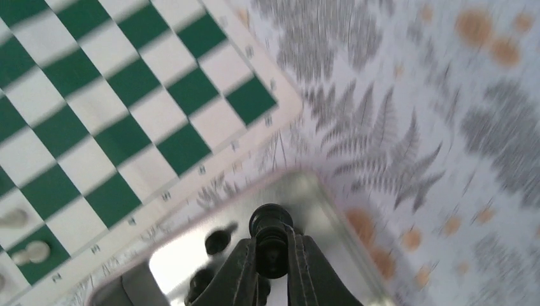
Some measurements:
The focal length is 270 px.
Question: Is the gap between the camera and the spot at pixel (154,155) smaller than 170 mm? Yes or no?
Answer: no

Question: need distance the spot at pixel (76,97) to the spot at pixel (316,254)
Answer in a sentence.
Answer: Taking depth into account, the spot at pixel (76,97) and the spot at pixel (316,254) are 256 mm apart.

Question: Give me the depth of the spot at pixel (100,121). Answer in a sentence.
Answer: The camera's distance to the spot at pixel (100,121) comes out to 237 mm.

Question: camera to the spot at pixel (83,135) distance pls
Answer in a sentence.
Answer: The picture puts the spot at pixel (83,135) at a depth of 235 mm.

